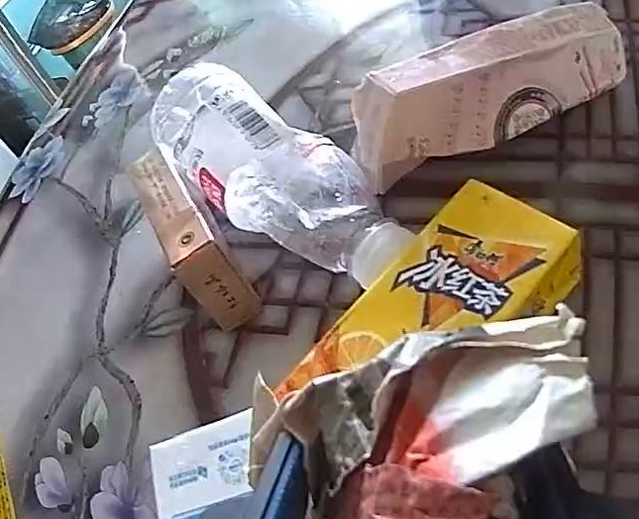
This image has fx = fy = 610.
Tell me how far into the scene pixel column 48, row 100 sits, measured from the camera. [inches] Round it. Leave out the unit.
71
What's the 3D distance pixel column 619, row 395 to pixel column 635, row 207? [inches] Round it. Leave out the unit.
4
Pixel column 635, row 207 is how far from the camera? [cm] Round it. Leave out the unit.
26
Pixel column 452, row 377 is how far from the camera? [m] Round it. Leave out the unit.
0.10
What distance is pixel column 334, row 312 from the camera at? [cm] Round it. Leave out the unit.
29
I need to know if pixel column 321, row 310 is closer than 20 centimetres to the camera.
no
